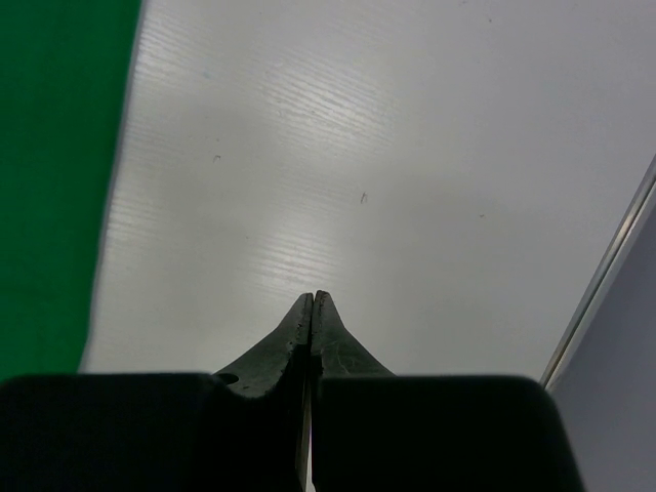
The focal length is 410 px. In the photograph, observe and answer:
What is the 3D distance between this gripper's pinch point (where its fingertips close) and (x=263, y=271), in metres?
0.11

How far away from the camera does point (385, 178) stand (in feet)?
0.82

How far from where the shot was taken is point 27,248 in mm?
222

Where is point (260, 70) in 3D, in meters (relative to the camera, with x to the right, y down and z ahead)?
(-0.038, -0.098, 0.221)

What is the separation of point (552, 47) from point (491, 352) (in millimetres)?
211

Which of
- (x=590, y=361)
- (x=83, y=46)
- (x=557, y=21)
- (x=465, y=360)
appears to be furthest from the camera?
(x=590, y=361)

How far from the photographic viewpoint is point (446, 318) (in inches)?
11.39

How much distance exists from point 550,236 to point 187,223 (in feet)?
0.80

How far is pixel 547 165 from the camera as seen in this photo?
0.27 m

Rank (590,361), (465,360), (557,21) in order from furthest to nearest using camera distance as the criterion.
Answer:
(590,361) → (465,360) → (557,21)

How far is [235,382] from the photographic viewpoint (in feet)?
0.23

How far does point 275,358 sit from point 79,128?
7.62 inches

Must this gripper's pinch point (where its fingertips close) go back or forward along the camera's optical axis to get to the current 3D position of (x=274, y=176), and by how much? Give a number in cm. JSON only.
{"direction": "forward", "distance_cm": 9.0}

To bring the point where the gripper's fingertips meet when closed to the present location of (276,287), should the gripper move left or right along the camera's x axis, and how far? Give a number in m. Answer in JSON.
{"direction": "left", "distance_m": 0.029}

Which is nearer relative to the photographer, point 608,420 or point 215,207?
point 215,207

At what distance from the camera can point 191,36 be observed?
0.689 ft

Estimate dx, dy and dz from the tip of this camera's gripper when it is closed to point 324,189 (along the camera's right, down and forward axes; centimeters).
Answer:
(0.2, -5.6, 9.7)

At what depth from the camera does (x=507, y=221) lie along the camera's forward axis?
0.903ft

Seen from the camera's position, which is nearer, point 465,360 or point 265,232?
point 265,232

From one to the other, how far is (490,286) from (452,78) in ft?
0.47

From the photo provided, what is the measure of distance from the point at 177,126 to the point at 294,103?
0.07m

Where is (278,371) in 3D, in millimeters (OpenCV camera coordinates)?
(-10, 24, 79)

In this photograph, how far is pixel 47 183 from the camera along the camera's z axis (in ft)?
0.71

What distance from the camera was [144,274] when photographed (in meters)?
0.24

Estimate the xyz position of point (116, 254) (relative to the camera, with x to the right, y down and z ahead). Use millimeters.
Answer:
(-125, 3, 236)

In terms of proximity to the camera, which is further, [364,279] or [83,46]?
[364,279]

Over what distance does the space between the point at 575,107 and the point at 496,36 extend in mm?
73
